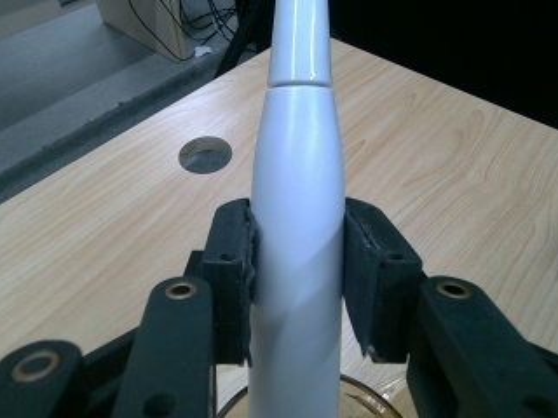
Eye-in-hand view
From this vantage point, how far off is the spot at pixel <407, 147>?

approx. 35.4 cm

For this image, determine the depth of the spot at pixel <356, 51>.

approx. 45.6 cm

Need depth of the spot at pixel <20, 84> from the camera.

approx. 136.7 cm

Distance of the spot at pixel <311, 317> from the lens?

approx. 9.4 cm

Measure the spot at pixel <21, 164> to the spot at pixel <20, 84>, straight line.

approx. 45.3 cm

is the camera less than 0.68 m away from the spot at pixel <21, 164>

no

